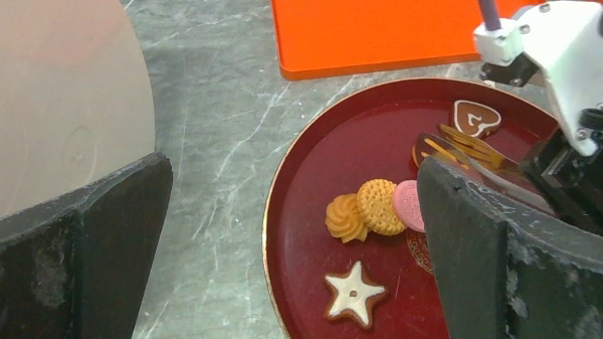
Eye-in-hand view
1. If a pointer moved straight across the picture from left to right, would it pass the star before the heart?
yes
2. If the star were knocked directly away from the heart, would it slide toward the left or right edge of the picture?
left
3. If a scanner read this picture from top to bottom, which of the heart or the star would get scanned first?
the heart
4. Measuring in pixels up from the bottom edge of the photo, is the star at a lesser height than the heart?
yes
